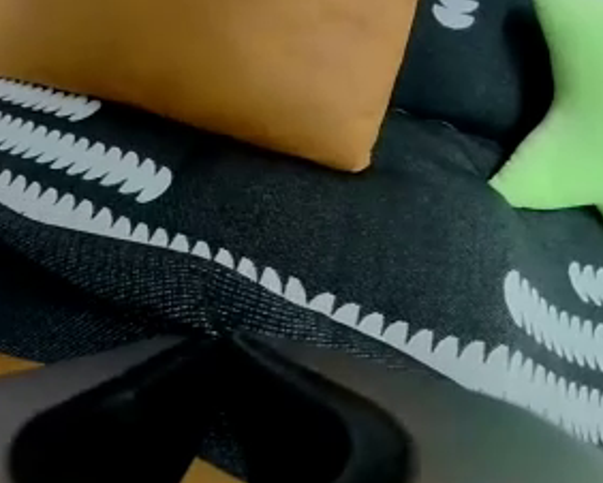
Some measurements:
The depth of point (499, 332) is 9 in.
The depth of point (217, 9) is 8 in.
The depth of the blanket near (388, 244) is 11 in.
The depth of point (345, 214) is 11 in.
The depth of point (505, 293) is 10 in.
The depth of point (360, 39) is 9 in.
